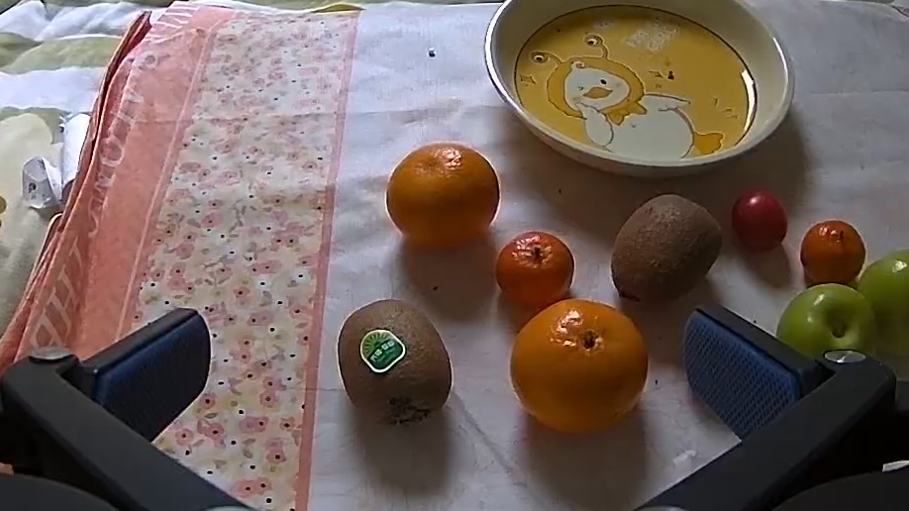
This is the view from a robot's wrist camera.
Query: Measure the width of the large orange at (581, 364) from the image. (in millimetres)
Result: It measures about 60 millimetres.
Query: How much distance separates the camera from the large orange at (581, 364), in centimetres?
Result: I'd say 30.0 centimetres.
